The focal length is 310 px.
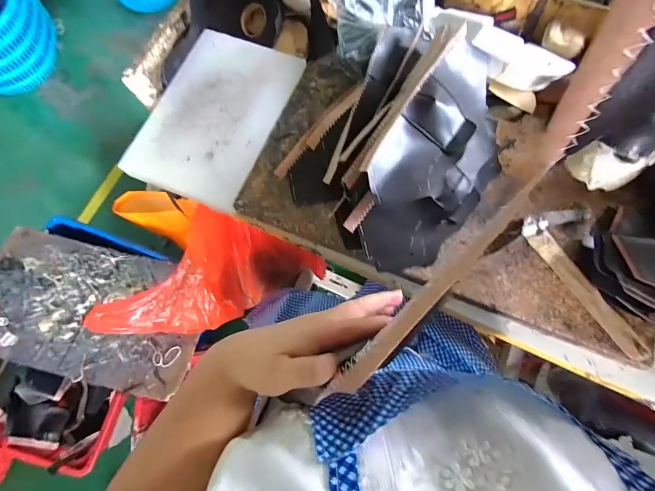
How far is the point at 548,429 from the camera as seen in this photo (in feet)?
0.702

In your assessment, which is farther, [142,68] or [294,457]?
[142,68]

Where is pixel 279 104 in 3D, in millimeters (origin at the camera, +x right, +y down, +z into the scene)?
(-80, -234, 519)

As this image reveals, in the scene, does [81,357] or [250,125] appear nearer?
[250,125]

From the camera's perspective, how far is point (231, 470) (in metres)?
0.217

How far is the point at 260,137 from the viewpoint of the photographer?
1.644 feet

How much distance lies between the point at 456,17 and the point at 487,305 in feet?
1.605

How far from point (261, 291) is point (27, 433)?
0.831 metres

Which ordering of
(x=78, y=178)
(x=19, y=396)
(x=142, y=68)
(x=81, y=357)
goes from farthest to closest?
(x=78, y=178), (x=19, y=396), (x=81, y=357), (x=142, y=68)

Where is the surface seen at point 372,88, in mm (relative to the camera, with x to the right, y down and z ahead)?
(64, -226, 449)

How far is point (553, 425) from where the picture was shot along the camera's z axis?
0.217 m

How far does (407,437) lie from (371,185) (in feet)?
0.812

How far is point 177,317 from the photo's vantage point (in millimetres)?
612

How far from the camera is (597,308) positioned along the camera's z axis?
0.397m

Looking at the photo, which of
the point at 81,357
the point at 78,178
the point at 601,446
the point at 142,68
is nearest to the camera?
the point at 601,446

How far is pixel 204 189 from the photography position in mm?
480

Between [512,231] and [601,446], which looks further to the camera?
[512,231]

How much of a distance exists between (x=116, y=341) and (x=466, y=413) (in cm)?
73.4

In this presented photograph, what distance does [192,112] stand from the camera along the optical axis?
0.516 meters

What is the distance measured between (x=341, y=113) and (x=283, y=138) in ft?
0.333

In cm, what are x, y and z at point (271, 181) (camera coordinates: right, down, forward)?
(-8.6, -9.8, 47.8)

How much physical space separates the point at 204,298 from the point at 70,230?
46.1cm

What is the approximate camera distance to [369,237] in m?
0.423
